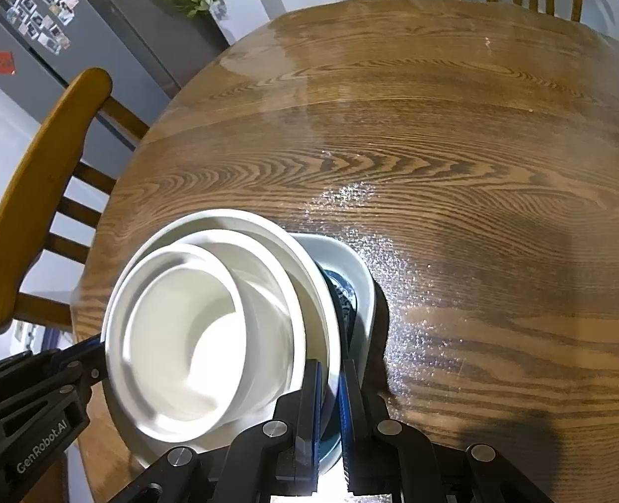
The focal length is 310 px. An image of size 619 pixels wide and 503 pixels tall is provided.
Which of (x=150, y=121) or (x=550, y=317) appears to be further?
(x=150, y=121)

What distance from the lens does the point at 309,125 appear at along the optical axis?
0.871 ft

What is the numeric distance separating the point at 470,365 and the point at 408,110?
0.210 metres

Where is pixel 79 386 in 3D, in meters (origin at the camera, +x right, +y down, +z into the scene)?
(-0.104, 0.055, 0.098)

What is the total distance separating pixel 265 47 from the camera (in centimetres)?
38.0

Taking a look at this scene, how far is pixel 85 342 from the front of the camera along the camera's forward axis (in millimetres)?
135

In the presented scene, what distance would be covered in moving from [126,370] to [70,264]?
5.468 ft

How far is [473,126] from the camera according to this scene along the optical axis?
0.701 feet

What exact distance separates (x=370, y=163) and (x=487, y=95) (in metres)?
0.143

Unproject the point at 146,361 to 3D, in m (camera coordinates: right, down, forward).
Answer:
(-0.085, 0.054, 0.135)

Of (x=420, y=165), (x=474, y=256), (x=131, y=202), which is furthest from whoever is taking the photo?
(x=131, y=202)

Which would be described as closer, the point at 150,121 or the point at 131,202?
the point at 131,202

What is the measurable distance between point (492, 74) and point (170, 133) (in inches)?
14.95

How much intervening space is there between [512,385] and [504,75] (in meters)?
0.292

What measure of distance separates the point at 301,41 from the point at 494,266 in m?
0.382

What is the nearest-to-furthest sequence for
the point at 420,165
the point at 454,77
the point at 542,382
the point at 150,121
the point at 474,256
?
1. the point at 542,382
2. the point at 474,256
3. the point at 420,165
4. the point at 454,77
5. the point at 150,121

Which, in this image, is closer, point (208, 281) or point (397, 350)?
point (208, 281)

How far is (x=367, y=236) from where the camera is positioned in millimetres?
200

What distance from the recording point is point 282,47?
36.2 cm

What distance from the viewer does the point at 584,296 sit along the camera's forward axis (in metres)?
0.136

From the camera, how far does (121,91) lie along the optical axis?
34.67 inches

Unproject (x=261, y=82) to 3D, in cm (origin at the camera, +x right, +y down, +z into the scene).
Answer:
(-6.0, -20.6, 33.0)

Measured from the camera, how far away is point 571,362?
0.124 meters
